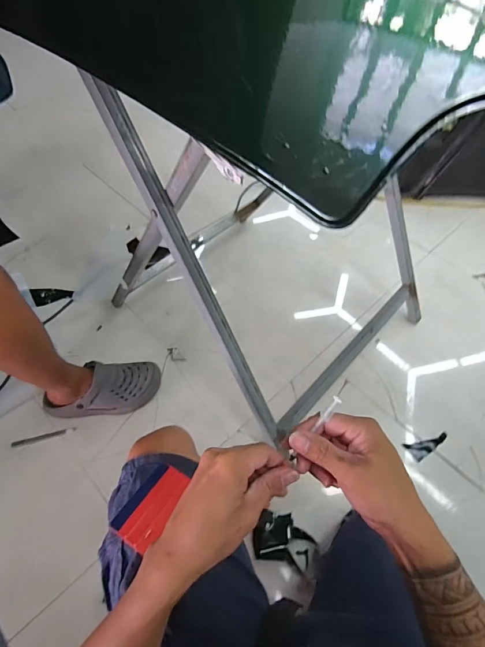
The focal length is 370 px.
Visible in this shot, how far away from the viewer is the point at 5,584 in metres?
0.689

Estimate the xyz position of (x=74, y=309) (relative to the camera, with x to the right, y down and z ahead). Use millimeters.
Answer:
(-480, -40, 1062)

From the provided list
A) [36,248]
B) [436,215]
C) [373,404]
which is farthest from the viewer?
[436,215]

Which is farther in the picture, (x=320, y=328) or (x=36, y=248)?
(x=36, y=248)

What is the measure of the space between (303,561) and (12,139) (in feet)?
7.001

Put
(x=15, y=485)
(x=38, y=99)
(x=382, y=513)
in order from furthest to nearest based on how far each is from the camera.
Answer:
1. (x=38, y=99)
2. (x=15, y=485)
3. (x=382, y=513)

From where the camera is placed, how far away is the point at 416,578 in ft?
0.987

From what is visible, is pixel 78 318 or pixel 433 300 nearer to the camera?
pixel 78 318

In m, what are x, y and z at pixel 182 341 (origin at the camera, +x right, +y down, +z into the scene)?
(-0.163, 0.048, 1.010)

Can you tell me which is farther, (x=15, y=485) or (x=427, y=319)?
(x=427, y=319)

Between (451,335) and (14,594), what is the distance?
1.346 metres

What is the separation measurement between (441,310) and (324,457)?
1149 mm

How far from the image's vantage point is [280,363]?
100.4 centimetres

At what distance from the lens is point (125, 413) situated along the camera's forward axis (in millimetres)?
883

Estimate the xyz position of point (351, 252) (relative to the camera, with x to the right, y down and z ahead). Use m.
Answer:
(0.347, -0.227, 1.189)

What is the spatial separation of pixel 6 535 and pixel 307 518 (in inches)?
23.64

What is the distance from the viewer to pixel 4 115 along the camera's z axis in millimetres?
1761

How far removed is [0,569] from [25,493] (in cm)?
13.4

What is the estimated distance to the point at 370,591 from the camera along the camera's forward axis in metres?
0.582

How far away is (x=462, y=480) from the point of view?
830 mm

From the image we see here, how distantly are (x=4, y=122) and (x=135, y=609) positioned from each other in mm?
2168

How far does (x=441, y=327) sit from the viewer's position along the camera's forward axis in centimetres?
127.5

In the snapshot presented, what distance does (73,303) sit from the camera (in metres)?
1.080
